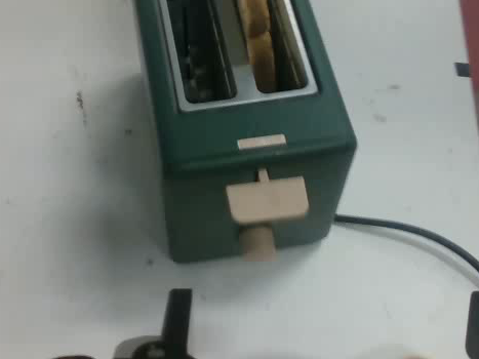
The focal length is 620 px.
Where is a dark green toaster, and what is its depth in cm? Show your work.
Pixel: (243, 124)
Endpoints: (153, 107), (335, 80)
Span in the image = √((335 − 153)² + (107 − 80)²) = 184 px
True span ≈ 12.2 cm
Depth = focal length × true span / span in the image = 620 × 12.2 / 184 = 41.1 cm
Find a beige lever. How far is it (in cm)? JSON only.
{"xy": [269, 200], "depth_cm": 38.9}
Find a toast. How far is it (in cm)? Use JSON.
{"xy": [249, 0], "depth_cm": 39.4}
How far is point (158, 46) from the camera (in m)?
0.426
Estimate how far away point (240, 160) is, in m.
0.386
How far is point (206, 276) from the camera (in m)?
0.517
